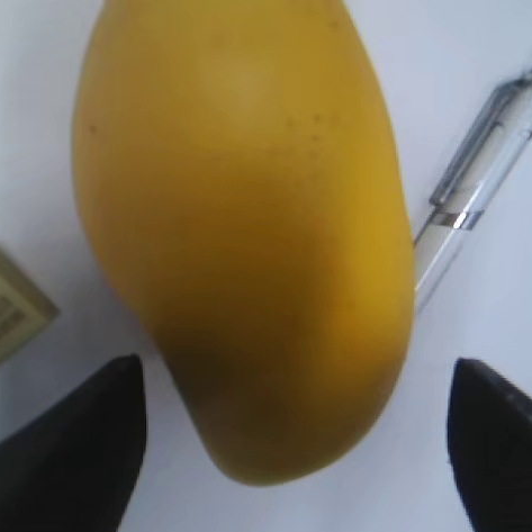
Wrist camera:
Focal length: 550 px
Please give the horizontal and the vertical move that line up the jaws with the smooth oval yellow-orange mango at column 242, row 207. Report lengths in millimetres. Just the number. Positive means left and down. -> (9, -47)
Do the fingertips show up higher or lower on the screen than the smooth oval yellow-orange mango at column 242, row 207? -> lower
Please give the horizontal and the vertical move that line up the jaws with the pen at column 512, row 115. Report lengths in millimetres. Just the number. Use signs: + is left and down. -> (-59, -53)
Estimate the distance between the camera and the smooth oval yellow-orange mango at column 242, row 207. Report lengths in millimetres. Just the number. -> 90
